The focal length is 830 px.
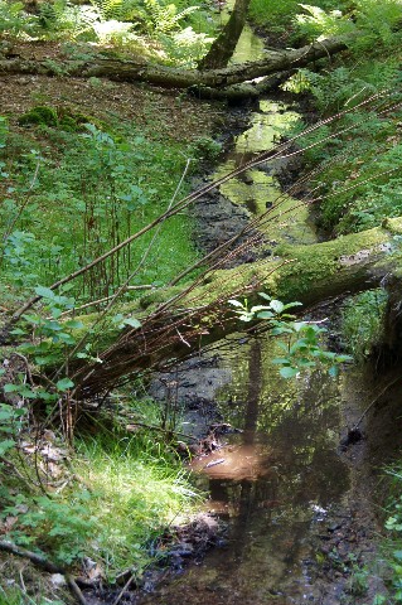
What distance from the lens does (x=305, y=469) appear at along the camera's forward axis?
18.2 ft

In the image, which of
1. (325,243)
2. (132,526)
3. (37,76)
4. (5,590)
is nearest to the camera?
(5,590)

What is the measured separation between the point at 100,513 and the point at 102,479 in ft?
0.97

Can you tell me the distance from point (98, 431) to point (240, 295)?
130 cm

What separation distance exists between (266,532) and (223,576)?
0.48 meters

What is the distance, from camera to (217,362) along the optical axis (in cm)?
693

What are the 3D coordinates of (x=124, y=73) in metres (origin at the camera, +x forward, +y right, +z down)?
(12.59, -1.16, -3.47)

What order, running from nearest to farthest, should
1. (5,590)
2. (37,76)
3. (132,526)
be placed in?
(5,590) < (132,526) < (37,76)

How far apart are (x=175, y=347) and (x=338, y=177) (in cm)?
510

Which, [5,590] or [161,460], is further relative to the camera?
[161,460]

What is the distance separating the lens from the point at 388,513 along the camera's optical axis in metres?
4.83

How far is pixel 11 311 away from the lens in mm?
6020

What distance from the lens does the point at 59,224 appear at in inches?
327

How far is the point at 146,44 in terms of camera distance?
14.3 m

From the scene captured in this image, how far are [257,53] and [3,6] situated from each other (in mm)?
4806

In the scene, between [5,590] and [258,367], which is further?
[258,367]

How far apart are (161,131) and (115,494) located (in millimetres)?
7322

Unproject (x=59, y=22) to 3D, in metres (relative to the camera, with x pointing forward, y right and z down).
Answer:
(13.83, -2.34, -4.65)

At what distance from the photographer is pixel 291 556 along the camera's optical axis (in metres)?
4.64

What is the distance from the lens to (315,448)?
5.78 m

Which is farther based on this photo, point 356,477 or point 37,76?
point 37,76

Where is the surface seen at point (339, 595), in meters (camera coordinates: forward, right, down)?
(4.23, 0.71, 1.50)

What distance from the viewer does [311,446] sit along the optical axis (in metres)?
5.80
